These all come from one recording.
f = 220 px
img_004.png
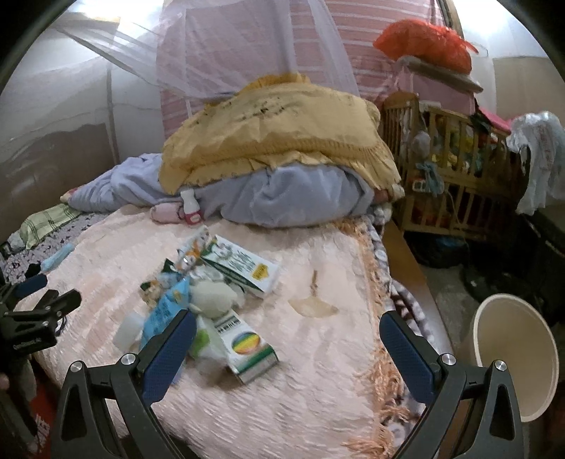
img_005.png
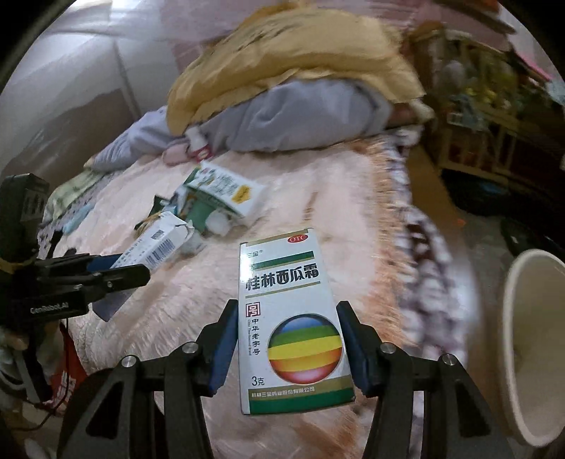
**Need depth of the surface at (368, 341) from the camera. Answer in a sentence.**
The surface at (368, 341) appears at a camera distance of 7.7 cm.

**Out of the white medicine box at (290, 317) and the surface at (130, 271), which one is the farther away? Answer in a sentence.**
Looking at the white medicine box at (290, 317) and the surface at (130, 271), the one further back is the surface at (130, 271).

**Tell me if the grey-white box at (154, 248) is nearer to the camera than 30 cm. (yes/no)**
yes

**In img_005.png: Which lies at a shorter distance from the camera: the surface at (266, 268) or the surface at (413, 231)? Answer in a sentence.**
Of the surface at (266, 268) and the surface at (413, 231), the lower depth value goes to the surface at (266, 268).

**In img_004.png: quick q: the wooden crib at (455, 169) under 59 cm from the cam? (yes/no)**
no

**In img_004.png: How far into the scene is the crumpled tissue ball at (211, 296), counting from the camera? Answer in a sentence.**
The photo places the crumpled tissue ball at (211, 296) at a depth of 26.9 cm.

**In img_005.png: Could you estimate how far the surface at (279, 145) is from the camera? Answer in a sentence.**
Measured from the camera, the surface at (279, 145) is 36.8 cm away.

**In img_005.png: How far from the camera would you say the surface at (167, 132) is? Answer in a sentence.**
By my estimate, the surface at (167, 132) is 58.9 cm from the camera.

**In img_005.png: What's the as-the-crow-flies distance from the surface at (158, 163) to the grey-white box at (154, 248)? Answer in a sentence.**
The Euclidean distance from the surface at (158, 163) to the grey-white box at (154, 248) measures 67.8 cm.

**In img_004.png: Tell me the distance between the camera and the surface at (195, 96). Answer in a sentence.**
Along the camera's viewing axis, the surface at (195, 96) is 54.3 cm out.

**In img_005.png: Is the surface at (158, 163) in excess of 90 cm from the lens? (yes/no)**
no

